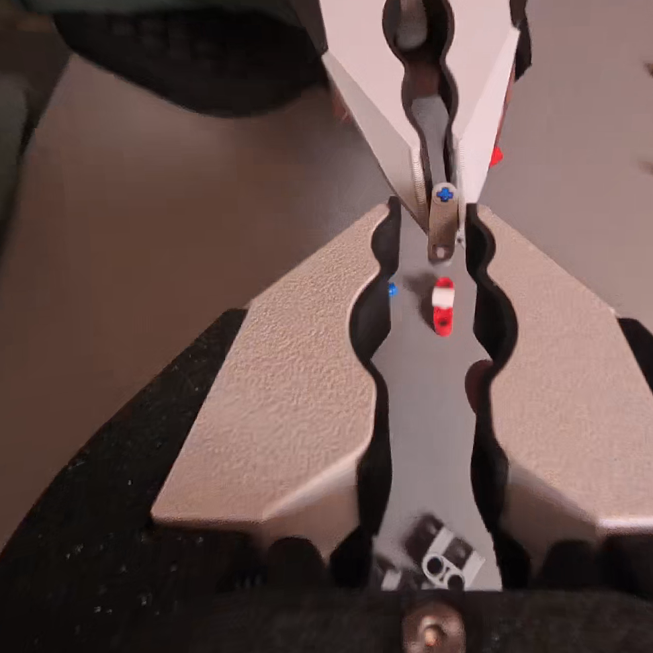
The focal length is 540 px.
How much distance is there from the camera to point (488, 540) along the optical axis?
184mm

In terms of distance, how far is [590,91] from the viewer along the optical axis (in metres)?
0.254

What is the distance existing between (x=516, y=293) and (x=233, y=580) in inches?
2.45

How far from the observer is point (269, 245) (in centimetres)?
25.6

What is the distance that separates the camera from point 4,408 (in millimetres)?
249

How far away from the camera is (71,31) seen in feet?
1.100

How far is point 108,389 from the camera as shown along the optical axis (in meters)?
0.242

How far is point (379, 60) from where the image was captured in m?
0.156

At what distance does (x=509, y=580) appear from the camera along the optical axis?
0.584 ft

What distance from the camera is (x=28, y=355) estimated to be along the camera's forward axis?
258 millimetres

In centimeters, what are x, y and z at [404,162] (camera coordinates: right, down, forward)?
(2.4, -4.9, 15.4)

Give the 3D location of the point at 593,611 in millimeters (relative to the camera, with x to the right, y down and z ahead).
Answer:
(26, 27, 51)

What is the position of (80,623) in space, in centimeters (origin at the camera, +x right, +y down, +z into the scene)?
(-2.3, 2.8, 6.4)
